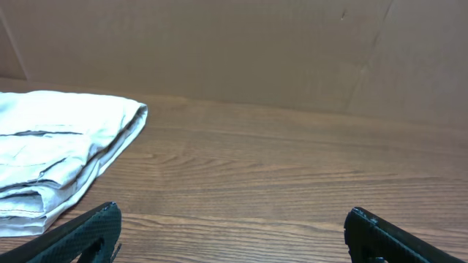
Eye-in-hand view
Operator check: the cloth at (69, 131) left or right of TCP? Left
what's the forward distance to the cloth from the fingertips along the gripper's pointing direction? ~0.234 m
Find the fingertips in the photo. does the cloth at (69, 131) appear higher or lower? Higher
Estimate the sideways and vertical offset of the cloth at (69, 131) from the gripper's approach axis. 0.240 m left, then 0.076 m down
